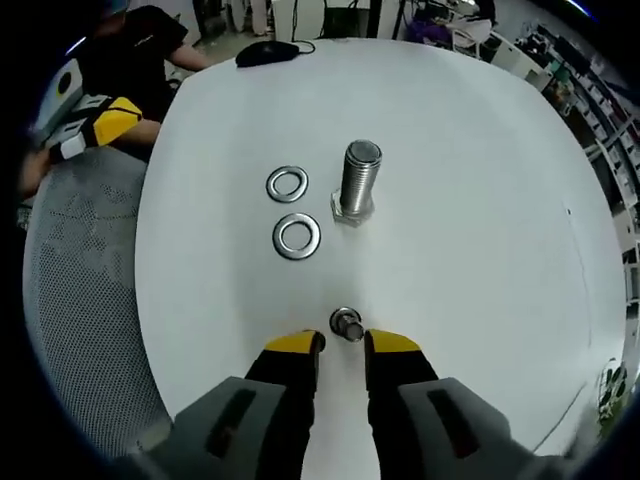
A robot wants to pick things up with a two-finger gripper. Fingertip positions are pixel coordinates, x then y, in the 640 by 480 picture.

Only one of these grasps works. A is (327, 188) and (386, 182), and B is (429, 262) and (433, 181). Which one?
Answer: A

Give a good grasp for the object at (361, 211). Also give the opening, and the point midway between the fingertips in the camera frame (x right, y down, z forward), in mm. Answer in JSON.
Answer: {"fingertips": [[332, 179], [381, 191]], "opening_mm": 31, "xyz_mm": [14, -33, 128]}

